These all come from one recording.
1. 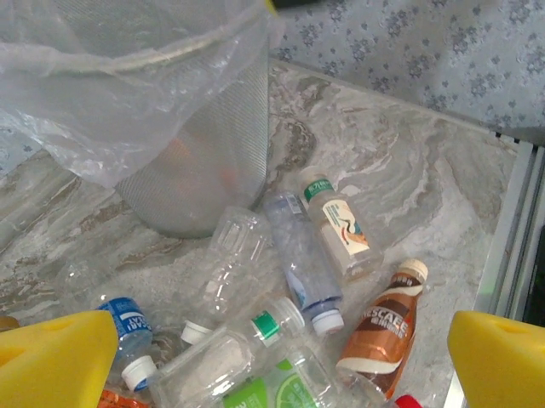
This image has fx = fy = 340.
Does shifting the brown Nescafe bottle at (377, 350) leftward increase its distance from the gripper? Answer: No
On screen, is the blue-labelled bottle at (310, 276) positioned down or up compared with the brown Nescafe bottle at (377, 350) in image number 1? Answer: up
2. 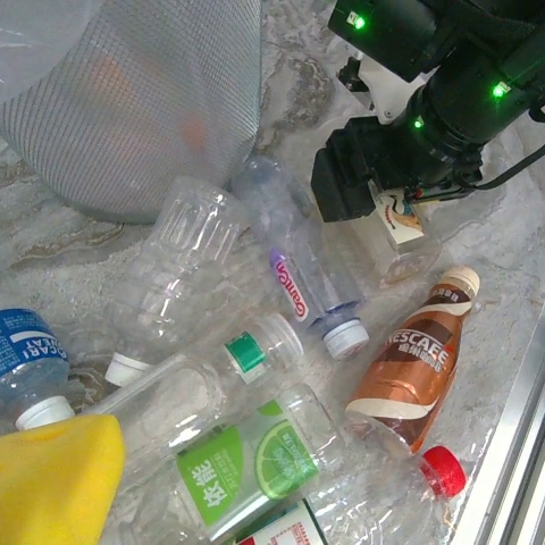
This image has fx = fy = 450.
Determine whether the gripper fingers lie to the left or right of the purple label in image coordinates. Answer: right
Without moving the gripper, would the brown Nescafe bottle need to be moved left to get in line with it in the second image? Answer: Yes
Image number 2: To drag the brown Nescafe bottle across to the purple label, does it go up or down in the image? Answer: up
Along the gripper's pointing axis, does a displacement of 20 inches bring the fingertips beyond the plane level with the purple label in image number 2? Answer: Yes
